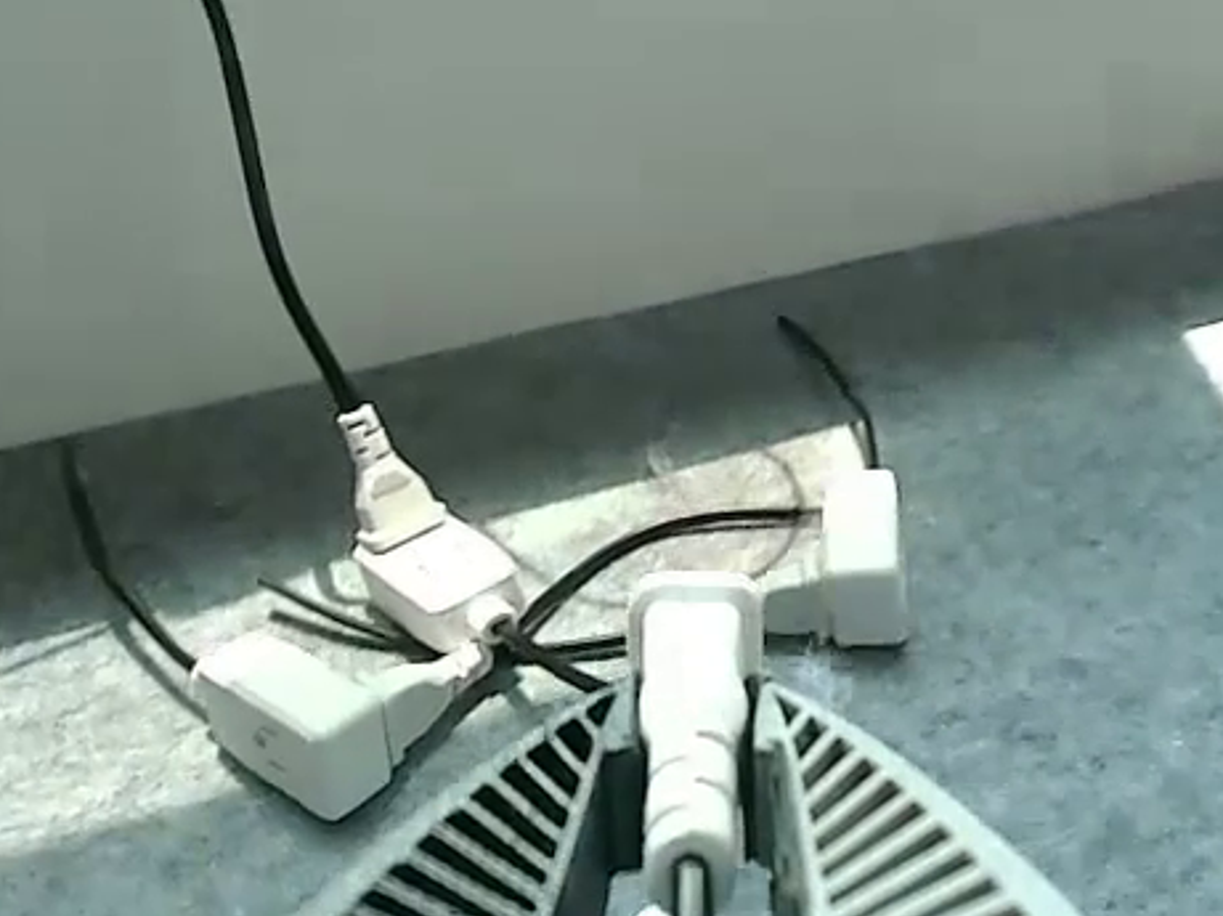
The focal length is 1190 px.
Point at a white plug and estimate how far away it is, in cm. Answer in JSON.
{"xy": [327, 734], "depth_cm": 27.4}
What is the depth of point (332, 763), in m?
0.277
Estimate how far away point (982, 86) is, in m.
0.484
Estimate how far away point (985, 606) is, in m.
0.346
